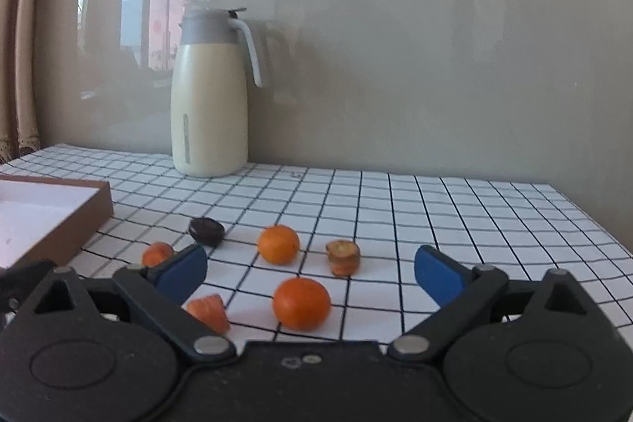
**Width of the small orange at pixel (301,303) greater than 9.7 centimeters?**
no

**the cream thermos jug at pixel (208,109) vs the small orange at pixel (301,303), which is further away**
The cream thermos jug is deeper.

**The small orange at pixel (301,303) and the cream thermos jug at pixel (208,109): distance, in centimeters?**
I'd say 36.6 centimeters.

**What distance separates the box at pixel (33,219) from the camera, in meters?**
Maybe 0.336 meters.

